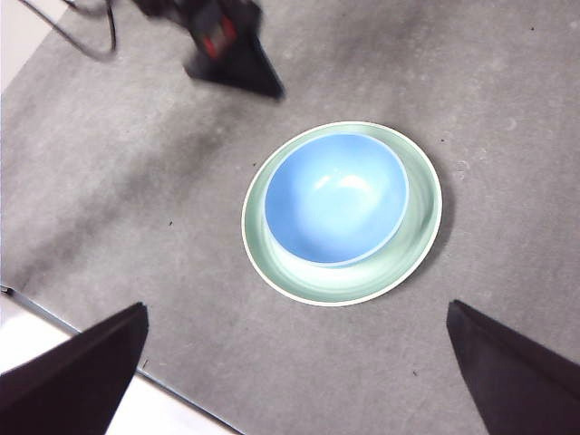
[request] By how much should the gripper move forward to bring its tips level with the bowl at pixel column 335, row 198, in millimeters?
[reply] 306 millimeters
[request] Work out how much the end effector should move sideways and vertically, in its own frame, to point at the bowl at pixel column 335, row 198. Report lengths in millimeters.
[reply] right 41 millimeters and down 67 millimeters
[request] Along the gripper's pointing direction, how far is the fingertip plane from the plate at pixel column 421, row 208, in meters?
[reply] 0.268 meters
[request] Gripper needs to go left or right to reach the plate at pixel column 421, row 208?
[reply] right
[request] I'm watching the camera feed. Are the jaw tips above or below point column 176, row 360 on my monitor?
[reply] above
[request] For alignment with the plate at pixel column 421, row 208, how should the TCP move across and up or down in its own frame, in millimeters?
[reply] right 121 millimeters and down 65 millimeters
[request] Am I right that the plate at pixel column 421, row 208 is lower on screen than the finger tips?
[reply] no
